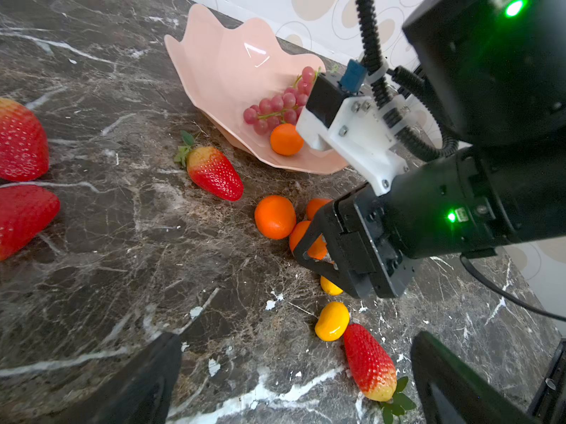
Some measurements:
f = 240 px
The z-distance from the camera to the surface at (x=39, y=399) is 0.137 metres.
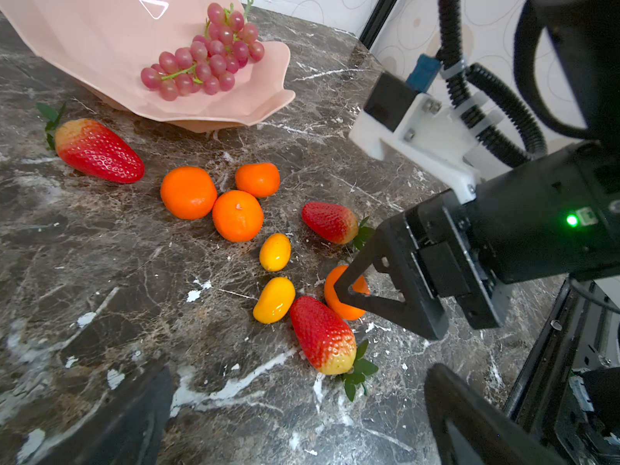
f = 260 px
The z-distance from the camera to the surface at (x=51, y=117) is 0.179 metres.
